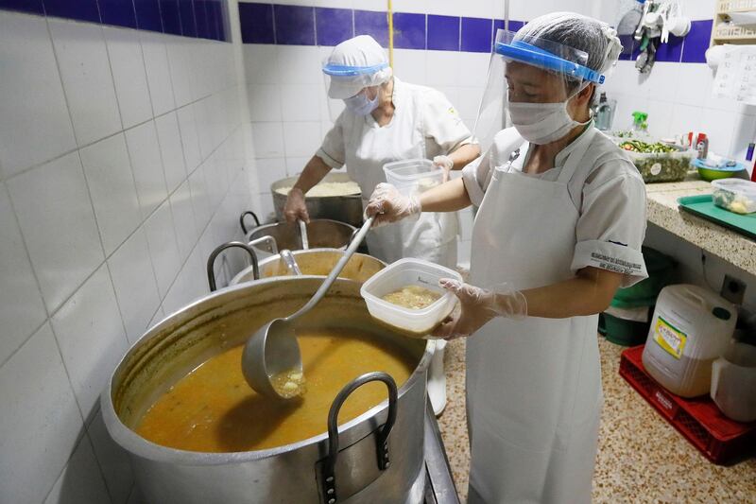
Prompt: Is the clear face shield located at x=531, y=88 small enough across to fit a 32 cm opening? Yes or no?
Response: yes

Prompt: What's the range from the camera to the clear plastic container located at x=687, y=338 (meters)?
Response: 1.867 m

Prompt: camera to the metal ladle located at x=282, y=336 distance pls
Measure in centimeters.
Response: 110.6 cm

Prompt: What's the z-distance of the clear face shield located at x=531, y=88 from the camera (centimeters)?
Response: 100.7 cm

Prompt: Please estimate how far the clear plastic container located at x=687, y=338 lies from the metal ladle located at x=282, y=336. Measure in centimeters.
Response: 149.7 cm

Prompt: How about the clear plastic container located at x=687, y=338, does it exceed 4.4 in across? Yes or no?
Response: yes

